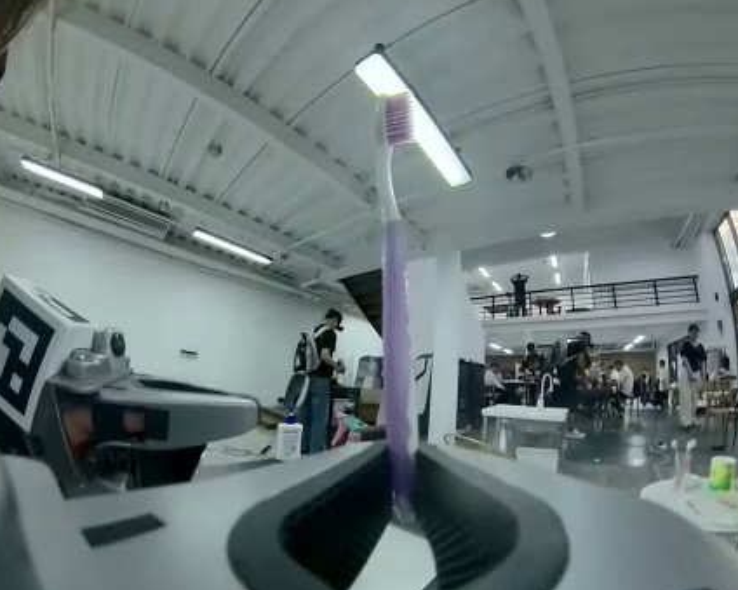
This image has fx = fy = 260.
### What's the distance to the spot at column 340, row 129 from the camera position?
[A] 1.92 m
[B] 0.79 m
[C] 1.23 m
A

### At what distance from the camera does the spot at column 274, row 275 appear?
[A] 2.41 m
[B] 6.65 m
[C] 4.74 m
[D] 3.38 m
C

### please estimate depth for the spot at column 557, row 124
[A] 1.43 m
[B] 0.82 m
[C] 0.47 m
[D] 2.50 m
A

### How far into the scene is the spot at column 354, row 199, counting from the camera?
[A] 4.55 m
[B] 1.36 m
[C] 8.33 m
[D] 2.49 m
D

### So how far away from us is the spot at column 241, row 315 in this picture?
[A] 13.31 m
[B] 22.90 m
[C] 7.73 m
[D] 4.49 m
D

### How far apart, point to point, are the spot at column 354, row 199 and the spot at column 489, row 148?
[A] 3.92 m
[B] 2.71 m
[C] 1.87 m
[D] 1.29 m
D

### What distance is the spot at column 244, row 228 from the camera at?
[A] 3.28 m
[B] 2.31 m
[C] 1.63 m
A

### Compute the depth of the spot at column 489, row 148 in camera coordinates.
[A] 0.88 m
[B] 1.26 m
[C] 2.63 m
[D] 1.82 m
D

